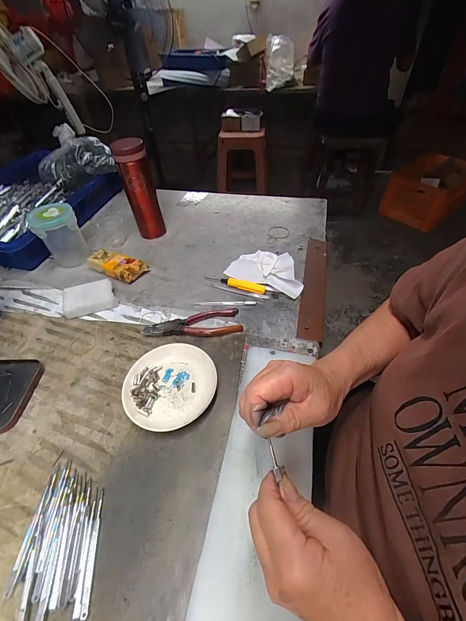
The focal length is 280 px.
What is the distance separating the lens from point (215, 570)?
0.810 ft

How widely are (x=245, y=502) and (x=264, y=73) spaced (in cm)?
188.7

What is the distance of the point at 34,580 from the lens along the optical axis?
0.250 m

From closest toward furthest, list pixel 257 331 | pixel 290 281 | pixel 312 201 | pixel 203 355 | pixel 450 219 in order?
pixel 203 355 → pixel 257 331 → pixel 290 281 → pixel 312 201 → pixel 450 219

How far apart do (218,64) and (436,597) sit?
2029 millimetres

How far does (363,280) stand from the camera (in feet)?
4.404

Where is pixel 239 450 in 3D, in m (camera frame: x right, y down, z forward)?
(0.007, 0.154, 0.311)

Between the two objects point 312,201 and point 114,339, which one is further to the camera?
point 312,201

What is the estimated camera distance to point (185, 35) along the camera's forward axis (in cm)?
157.2

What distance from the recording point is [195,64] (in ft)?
5.133

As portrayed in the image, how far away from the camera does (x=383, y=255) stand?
140.5 cm

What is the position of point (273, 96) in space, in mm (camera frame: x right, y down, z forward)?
(209, -1115, 1471)

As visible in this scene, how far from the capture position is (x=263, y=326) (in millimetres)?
441

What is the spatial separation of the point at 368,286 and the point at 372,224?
0.503 meters

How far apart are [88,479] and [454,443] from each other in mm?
344

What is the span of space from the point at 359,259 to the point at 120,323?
130.5 centimetres

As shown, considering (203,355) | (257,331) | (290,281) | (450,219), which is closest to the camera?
(203,355)

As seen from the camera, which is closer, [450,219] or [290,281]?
[290,281]

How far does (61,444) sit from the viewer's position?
334 millimetres

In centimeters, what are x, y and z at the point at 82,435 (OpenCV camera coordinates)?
(-18.2, 15.1, 34.1)

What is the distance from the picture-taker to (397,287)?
333 millimetres

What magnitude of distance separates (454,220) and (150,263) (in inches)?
63.04
